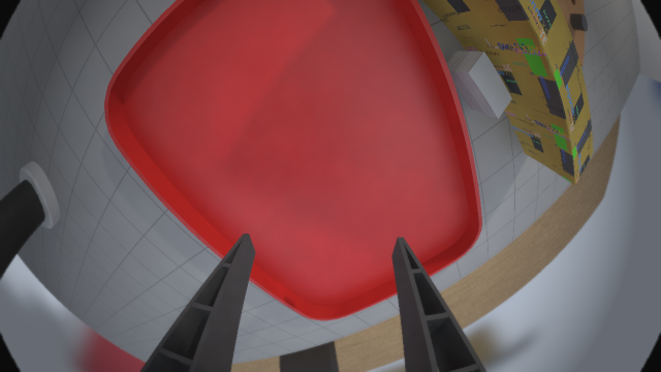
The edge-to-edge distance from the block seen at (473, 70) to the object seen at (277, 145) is 0.007 metres.
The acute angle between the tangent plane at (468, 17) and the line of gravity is 0 deg.
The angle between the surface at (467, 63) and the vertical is 1 deg.
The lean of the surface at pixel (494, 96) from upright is 90 deg.
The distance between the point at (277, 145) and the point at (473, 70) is 0.131 metres.
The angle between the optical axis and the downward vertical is 30 deg.
